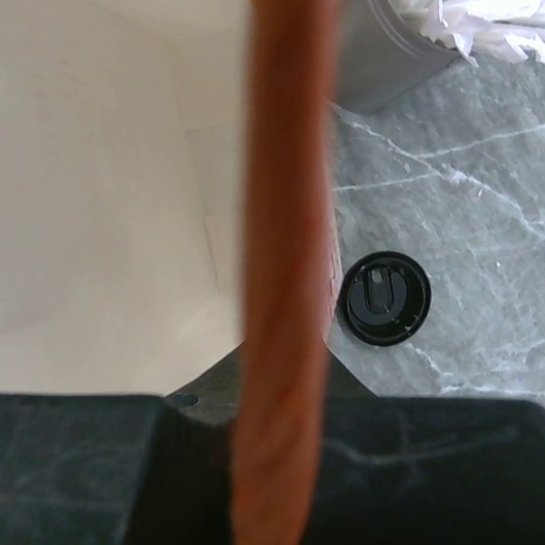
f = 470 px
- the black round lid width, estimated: 87 millimetres.
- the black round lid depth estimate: 451 millimetres.
